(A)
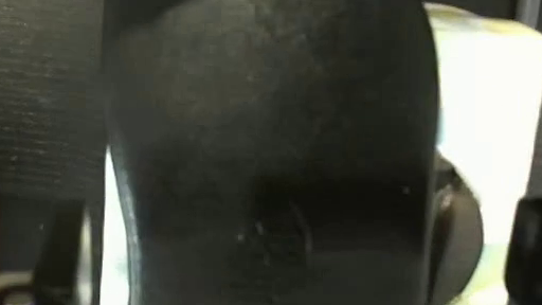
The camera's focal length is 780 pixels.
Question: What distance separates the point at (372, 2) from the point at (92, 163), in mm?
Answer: 201 millimetres

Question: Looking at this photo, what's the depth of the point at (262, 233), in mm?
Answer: 168 millimetres

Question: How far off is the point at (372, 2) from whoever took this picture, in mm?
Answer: 161 millimetres

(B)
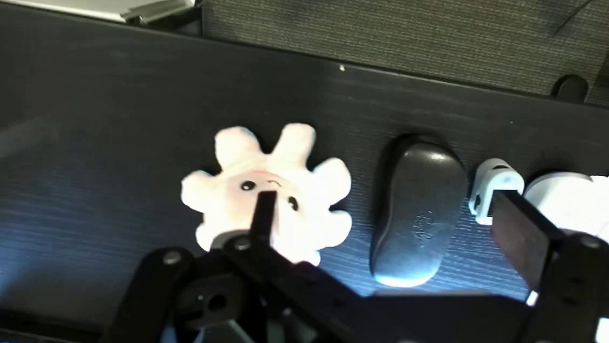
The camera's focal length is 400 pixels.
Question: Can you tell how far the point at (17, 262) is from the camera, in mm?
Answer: 482 millimetres

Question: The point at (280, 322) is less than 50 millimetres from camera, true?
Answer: no

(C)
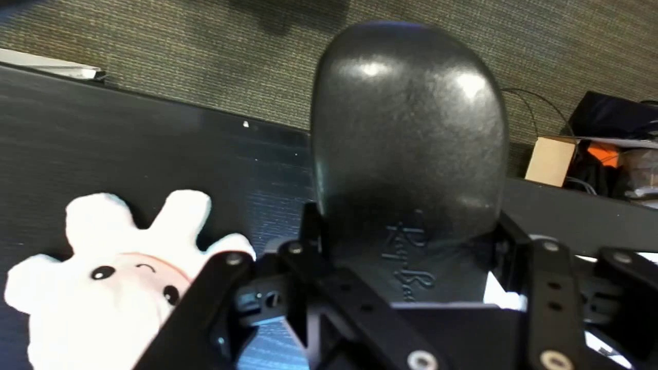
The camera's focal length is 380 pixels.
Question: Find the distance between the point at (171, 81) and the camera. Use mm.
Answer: 929 millimetres

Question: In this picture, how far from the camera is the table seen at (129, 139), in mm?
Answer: 274 millimetres

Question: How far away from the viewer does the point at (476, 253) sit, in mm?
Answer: 150 millimetres

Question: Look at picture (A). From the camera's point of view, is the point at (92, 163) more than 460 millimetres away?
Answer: no

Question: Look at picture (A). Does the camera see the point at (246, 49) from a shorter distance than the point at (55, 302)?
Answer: no

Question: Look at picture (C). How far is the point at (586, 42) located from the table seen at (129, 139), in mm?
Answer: 1299 millimetres

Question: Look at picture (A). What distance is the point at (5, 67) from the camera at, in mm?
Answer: 320 millimetres

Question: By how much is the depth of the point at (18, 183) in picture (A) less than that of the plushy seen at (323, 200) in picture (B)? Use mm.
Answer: 63 millimetres

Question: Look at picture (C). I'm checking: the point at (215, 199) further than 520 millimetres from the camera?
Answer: no

